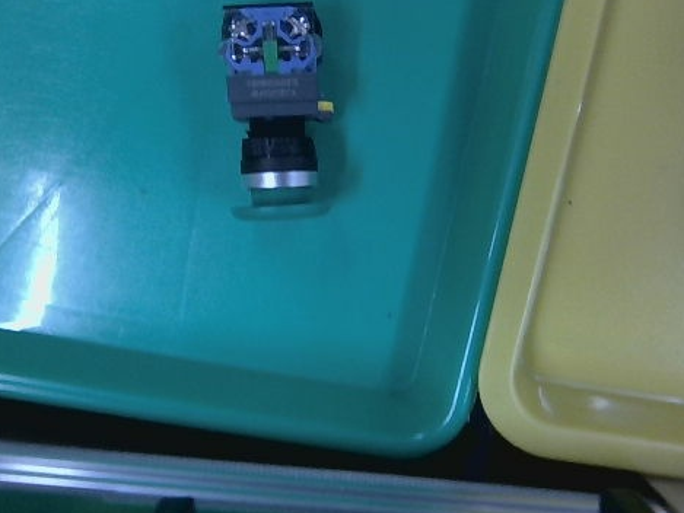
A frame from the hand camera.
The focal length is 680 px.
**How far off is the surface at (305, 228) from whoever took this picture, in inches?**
11.2 inches or so.

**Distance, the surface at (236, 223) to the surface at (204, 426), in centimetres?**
My estimate is 8.4 centimetres.

